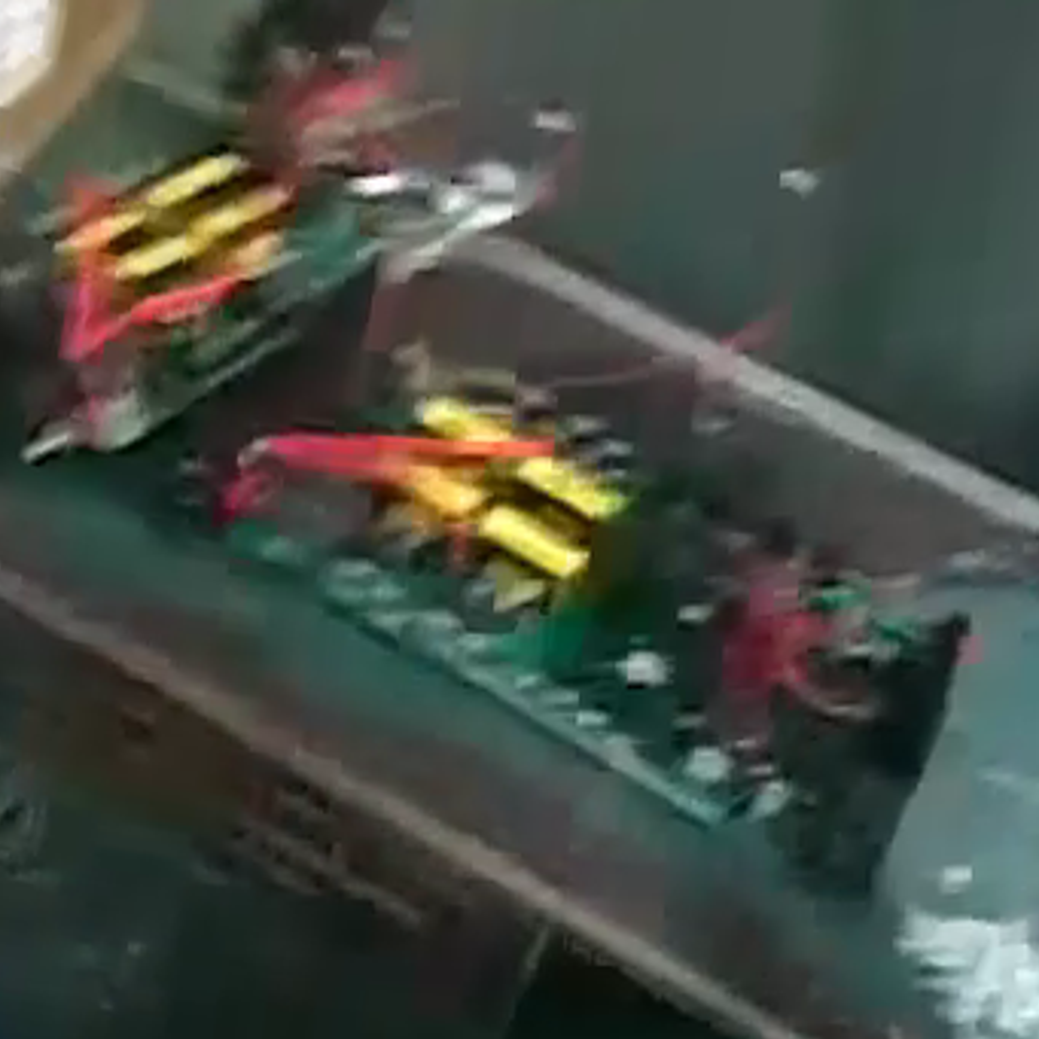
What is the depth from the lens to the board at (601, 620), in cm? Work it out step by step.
Edges: (259, 462), (907, 809)
True span across the view ≈ 30.1 cm
Apparent span = √((907 - 259)² + (809 - 462)²) = 735 px
Focal length ≈ 1960 px
Depth = focal length · true span / apparent span = 1960 · 30.1 / 735 = 80.3 cm
